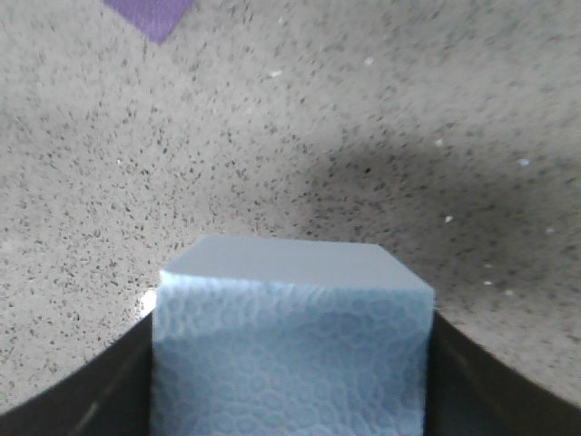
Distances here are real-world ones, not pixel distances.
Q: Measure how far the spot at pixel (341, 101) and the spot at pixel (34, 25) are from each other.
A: That's roughly 16.4cm.
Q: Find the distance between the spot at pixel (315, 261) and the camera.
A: It's about 11.5cm away.
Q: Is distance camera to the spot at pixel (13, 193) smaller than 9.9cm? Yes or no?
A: no
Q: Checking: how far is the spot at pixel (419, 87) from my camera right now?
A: Roughly 20.9cm.
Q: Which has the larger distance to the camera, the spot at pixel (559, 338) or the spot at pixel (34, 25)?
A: It would be the spot at pixel (34, 25).
